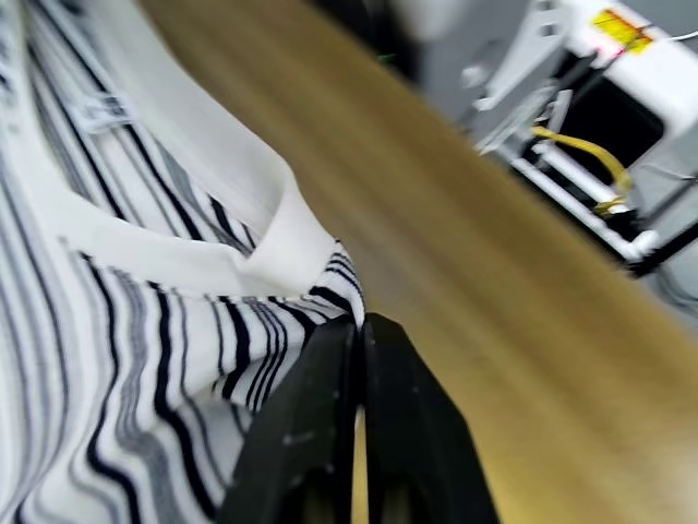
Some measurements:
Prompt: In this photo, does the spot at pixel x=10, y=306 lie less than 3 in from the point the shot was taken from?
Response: no

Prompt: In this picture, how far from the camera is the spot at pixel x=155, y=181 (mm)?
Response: 115 mm

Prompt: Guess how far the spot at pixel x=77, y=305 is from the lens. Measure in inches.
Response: 4.5 in

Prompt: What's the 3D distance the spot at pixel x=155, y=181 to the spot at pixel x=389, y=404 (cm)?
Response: 11.0 cm

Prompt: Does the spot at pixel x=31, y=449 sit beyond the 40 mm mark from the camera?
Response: yes

